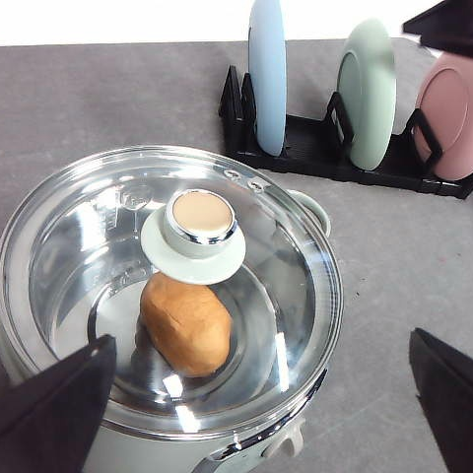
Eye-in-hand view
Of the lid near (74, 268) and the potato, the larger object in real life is the lid.
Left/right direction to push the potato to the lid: left.
